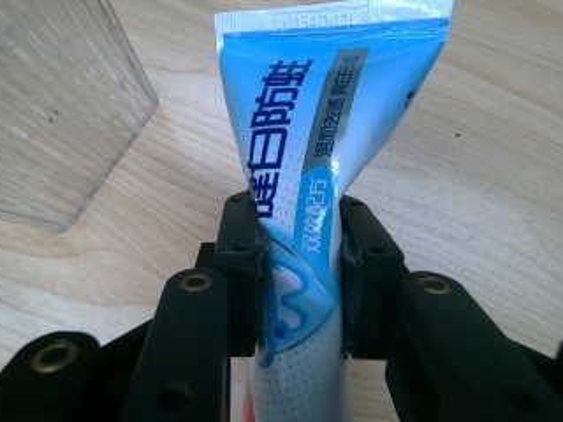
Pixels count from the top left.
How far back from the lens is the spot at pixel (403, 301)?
7.2 cm

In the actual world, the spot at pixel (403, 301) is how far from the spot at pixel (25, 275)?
16.4 cm

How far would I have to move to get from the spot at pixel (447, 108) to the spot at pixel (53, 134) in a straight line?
16.3 cm

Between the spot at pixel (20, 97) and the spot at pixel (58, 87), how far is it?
1.4 cm

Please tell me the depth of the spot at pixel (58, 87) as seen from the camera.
11.8 cm

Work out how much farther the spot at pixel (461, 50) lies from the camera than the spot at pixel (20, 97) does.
7.6 cm

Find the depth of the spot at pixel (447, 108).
17.7 cm

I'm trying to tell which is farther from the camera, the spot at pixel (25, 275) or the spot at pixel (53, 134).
The spot at pixel (25, 275)

